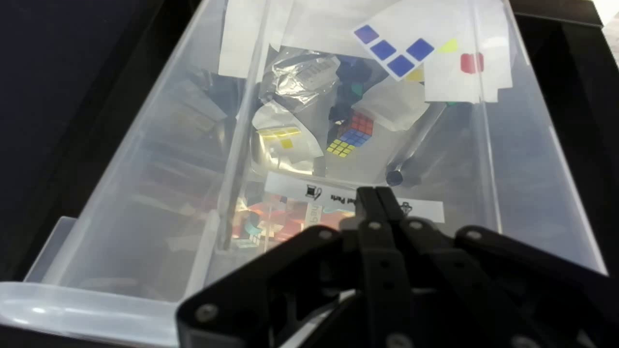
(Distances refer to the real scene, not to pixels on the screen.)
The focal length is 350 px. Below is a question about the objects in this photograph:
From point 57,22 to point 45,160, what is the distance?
12.6 centimetres

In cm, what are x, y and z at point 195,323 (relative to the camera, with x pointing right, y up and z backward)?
(-2.6, -3.4, -8.1)

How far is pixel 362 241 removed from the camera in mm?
116

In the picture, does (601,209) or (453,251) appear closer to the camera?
(453,251)

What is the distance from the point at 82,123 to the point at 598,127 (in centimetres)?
35.3

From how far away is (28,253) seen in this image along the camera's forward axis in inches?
7.10

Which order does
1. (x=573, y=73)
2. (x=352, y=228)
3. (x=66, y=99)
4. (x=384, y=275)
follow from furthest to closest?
(x=573, y=73), (x=66, y=99), (x=352, y=228), (x=384, y=275)

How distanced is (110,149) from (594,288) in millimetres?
250

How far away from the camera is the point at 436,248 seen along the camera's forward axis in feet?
0.354

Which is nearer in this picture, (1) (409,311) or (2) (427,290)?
(1) (409,311)

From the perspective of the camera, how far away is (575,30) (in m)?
0.306

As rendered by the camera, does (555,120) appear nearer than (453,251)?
No

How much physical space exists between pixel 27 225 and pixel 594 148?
36.6 centimetres

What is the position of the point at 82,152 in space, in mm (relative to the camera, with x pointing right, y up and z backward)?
(-136, 14, -211)

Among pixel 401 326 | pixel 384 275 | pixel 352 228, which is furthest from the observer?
pixel 352 228

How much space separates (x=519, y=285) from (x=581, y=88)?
0.813 ft

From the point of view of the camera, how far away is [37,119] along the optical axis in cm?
22.7

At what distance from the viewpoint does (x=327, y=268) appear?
11.9 cm

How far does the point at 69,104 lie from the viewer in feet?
0.760

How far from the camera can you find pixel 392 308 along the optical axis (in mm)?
78

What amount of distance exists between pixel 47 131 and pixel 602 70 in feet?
1.332

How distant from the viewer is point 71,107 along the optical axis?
230mm

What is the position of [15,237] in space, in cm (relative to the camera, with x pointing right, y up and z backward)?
(-15.3, -3.2, -18.4)
